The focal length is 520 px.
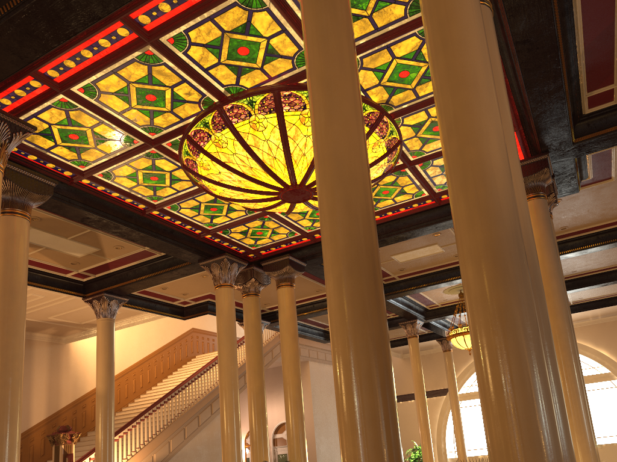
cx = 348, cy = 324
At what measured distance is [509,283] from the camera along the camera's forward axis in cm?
263

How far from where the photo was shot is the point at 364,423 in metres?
2.83

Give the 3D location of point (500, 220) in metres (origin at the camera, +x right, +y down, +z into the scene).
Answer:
(0.77, -0.54, 2.70)

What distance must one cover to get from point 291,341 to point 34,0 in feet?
21.6

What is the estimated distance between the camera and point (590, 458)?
6.59m

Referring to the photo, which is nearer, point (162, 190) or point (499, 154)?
point (499, 154)

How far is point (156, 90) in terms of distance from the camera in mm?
5648

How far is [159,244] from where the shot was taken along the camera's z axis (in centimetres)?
889

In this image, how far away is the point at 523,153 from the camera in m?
7.76

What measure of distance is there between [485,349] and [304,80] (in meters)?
4.37

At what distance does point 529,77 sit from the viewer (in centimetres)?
568

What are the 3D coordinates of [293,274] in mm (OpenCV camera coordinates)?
(-1104, -978, 10191)

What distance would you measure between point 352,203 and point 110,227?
20.5 ft

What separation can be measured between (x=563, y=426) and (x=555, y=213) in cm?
805

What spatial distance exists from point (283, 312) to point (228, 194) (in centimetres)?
320

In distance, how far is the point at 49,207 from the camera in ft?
23.9

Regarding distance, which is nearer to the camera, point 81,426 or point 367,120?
point 367,120

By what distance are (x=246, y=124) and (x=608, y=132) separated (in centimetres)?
476

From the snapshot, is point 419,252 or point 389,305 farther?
point 389,305

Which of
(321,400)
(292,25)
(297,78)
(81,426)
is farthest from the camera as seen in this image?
(321,400)

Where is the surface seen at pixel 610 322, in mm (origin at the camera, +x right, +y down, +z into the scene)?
(11097, -62, 22280)

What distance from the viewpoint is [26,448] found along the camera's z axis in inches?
557

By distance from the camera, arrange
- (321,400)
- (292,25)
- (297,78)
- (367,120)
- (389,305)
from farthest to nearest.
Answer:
(321,400) > (389,305) > (367,120) > (297,78) > (292,25)
